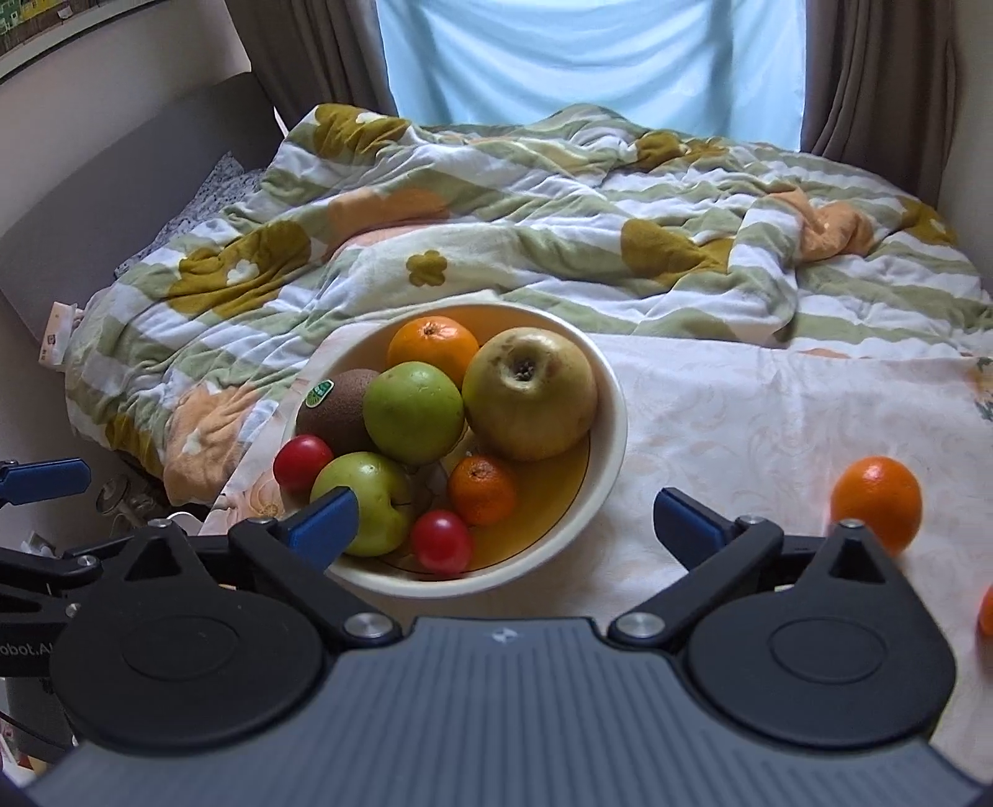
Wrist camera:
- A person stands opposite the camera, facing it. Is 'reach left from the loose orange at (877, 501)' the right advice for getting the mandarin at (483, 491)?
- No
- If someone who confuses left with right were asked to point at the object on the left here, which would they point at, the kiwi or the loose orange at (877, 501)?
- The loose orange
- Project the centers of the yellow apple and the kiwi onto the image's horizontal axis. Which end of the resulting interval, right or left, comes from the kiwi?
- Left
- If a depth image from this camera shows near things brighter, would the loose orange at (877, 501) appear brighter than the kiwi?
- Yes
